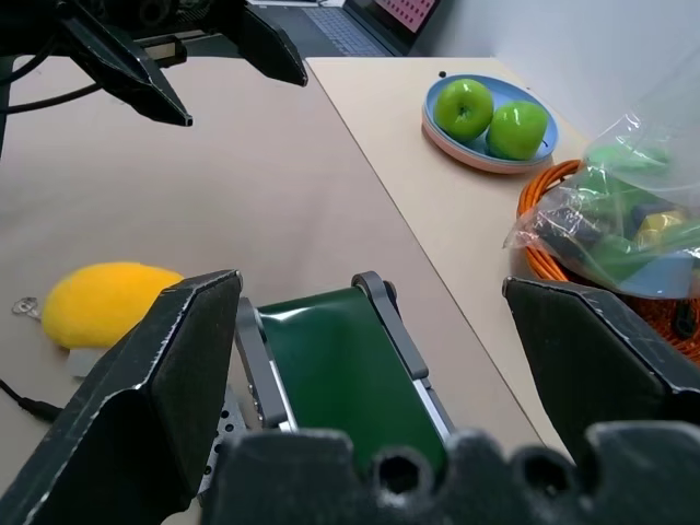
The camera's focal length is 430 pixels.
> Depth reading at pixel [323, 275]?
1. 405 mm 2. 1324 mm 3. 224 mm 4. 732 mm
1
> Please identify which of pixel [493, 428] and pixel [582, 352] is nearest the camera.
1. pixel [493, 428] 2. pixel [582, 352]
2
> Who is nearer to the camera, pixel [430, 411] or pixel [485, 252]?
1. pixel [485, 252] 2. pixel [430, 411]
2
